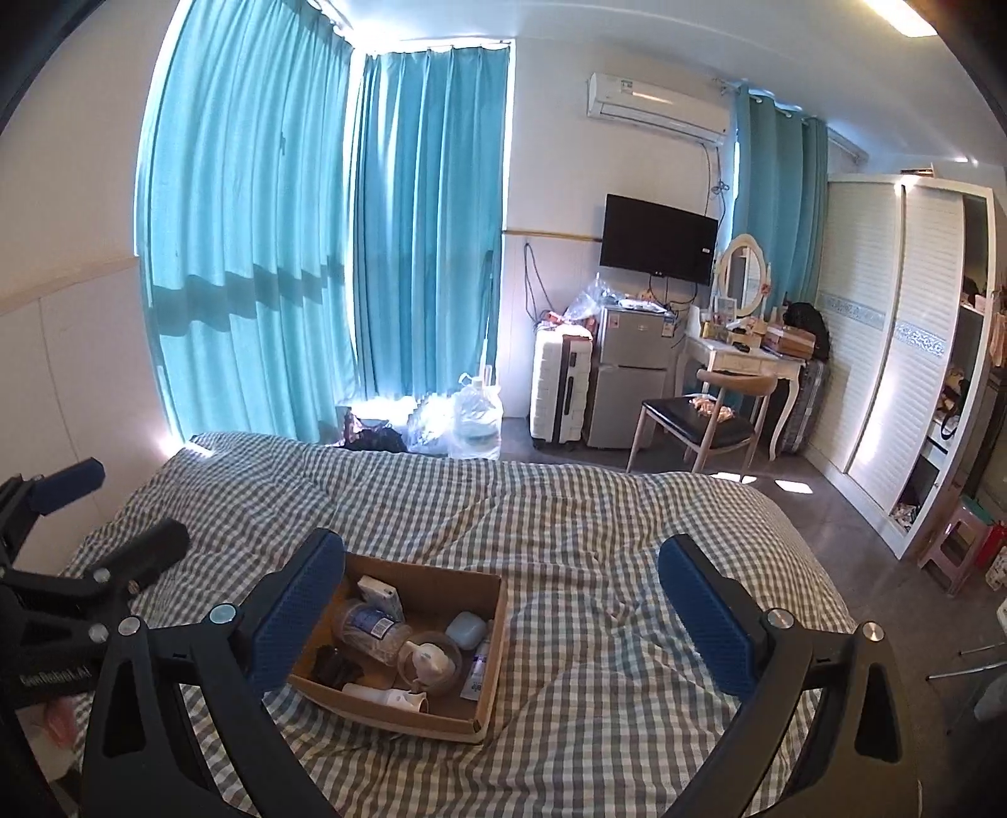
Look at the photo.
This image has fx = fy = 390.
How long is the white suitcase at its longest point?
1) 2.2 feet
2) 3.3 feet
1) 2.2 feet
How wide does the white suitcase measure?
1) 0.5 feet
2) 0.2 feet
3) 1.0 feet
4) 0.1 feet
3) 1.0 feet
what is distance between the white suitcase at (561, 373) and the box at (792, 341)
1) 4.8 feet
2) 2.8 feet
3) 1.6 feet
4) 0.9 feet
1) 4.8 feet
